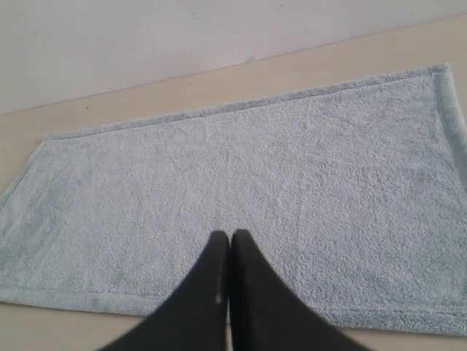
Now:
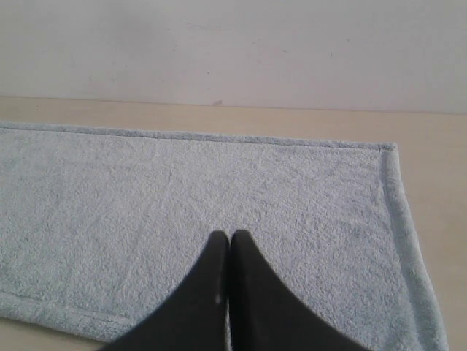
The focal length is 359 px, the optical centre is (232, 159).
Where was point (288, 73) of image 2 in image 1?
[316, 11]
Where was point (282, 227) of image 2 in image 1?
[345, 186]
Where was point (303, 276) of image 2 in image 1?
[376, 233]
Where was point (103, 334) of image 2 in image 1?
hidden
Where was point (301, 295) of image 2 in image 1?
[378, 252]
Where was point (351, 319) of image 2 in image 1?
[428, 267]
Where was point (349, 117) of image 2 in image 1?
[392, 39]
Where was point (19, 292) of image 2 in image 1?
[139, 292]
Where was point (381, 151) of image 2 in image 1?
[432, 75]
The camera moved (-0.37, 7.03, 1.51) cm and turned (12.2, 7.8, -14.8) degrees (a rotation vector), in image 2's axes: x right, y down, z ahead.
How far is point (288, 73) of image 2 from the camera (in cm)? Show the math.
Same point in image 1: (316, 11)
Lens distortion: small
Corrected for the turn = (316, 11) rotated by (-12.2, -7.8, 14.8) degrees = (286, 114)
Disparity in y = 114 - 73 = 41 px
Pixels from centre = 114 - 159 = -45 px
Depth = (focal length × move down - pixels from centre × move ahead) / disparity = (359 × 7.03 - (-45) × 1.51) / 41 = (2523.77 - (-67.95)) / 41 = 2591.72 / 41 = 63.2 cm
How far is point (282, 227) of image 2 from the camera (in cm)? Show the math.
Same point in image 1: (345, 186)
Lens distortion: small
Corrected for the turn = (345, 186) rotated by (-12.2, -7.8, 14.8) degrees = (277, 285)
Disparity in y = 285 - 227 = 58 px
Pixels from centre = 285 - 159 = 126 px
Depth = (focal length × move down - pixels from centre × move ahead) / disparity = (359 × 7.03 - 126 × 1.51) / 58 = (2523.77 - 190.26) / 58 = 2333.51 / 58 = 40.2 cm
